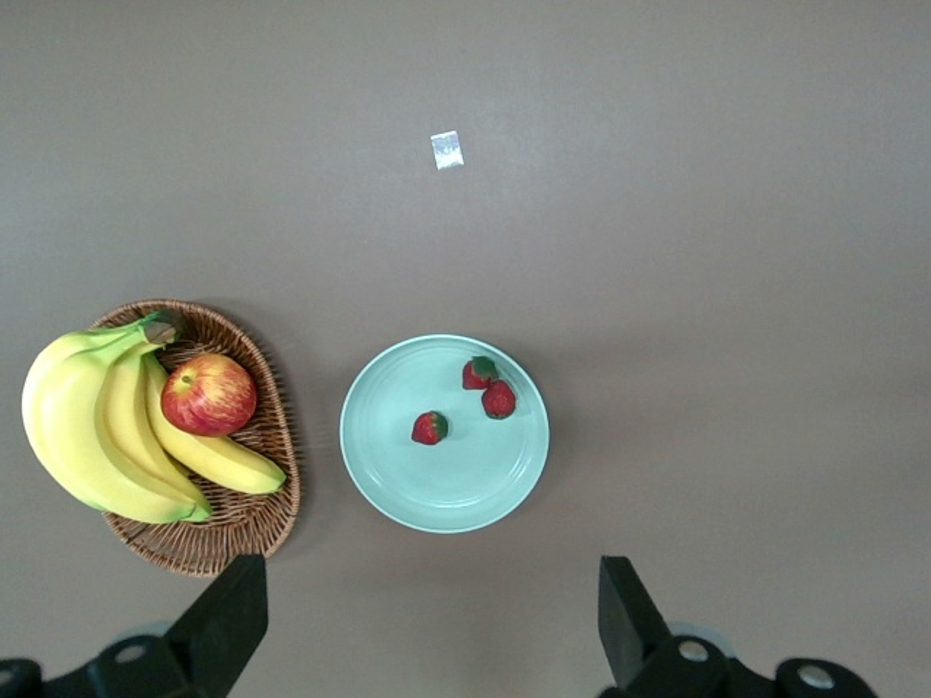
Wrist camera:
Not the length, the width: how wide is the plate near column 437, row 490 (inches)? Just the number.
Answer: 7.8
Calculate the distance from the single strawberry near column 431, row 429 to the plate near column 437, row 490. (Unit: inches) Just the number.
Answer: 3.0
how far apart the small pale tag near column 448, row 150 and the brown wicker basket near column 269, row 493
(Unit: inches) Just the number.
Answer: 14.7
